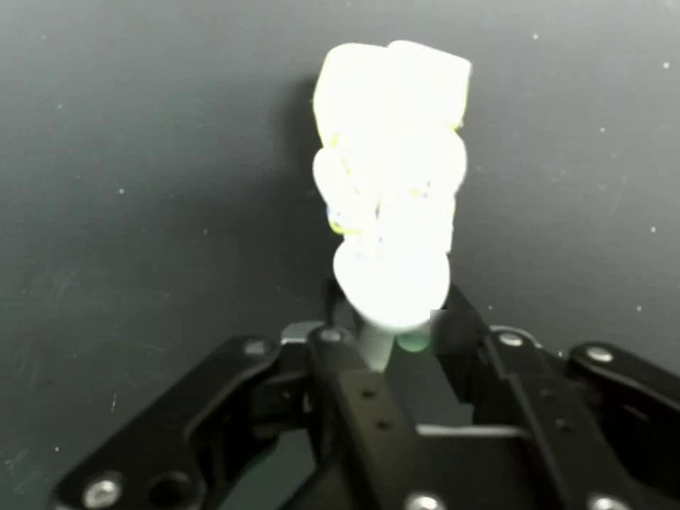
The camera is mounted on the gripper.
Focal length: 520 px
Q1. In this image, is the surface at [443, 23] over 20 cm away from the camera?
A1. no

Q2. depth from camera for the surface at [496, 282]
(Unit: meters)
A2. 0.198 m

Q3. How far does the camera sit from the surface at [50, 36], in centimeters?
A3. 14.3 cm

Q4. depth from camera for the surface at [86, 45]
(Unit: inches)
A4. 5.7 in

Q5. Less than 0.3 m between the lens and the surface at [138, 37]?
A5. yes

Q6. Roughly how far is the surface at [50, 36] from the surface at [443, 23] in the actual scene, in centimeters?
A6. 11.6 cm

